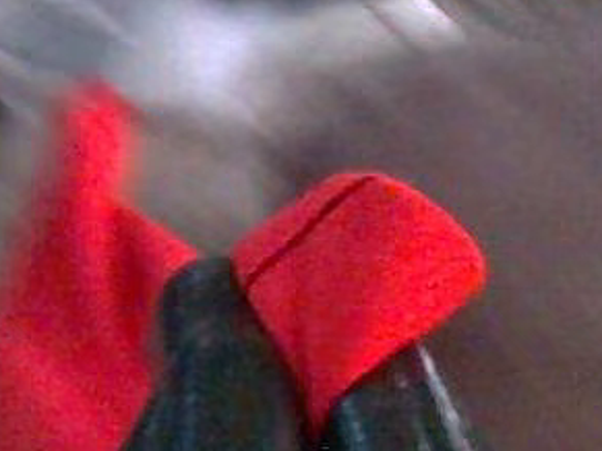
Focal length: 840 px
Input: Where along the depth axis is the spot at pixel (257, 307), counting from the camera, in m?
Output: Approximately 0.077 m.
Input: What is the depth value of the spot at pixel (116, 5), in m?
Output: Approximately 0.577 m.
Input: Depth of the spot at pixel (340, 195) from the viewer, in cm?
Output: Approximately 8.3 cm.
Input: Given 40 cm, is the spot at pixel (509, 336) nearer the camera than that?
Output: Yes.
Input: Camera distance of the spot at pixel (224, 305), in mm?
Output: Approximately 75 mm.
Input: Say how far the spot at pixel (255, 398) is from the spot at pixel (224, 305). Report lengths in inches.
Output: Approximately 0.5 in.
